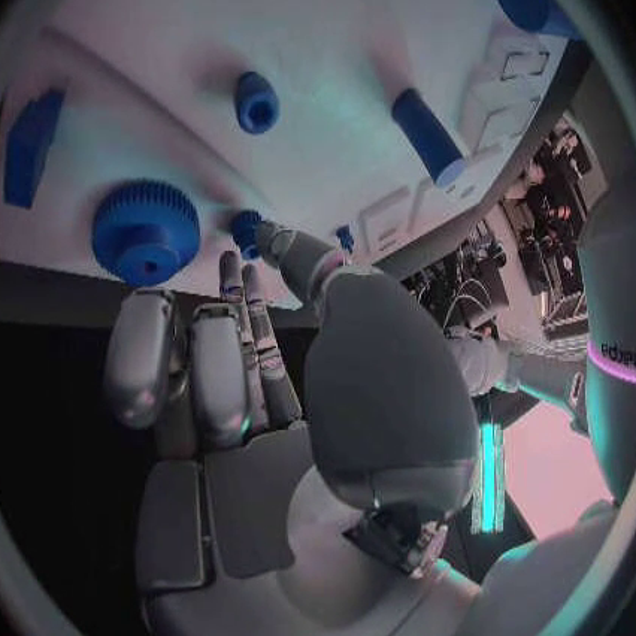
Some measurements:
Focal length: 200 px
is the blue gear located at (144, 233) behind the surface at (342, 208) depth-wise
Nope.

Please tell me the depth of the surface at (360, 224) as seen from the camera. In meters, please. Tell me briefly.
The estimated depth of the surface at (360, 224) from the camera is 0.199 meters.

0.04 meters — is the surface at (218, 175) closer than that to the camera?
Nope.

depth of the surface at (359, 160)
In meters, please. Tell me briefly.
The surface at (359, 160) is at a depth of 0.109 meters.

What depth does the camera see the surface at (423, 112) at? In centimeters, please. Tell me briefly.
The distance between the lens and the surface at (423, 112) is 6.5 centimeters.

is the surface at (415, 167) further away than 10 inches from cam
Nope.

